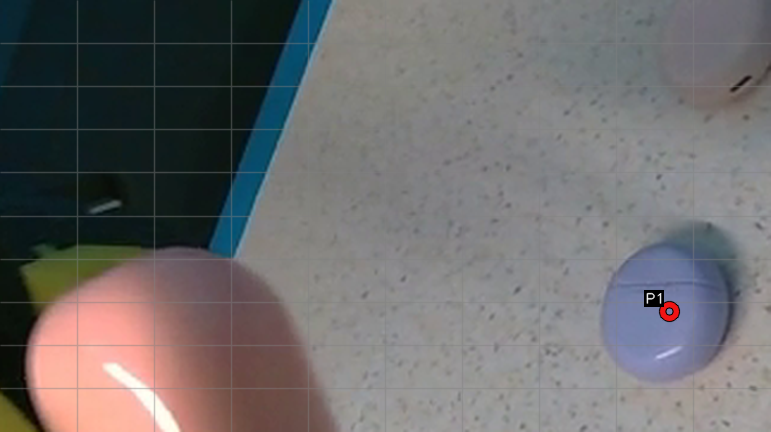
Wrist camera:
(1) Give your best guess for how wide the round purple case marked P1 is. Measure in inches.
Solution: 1.8
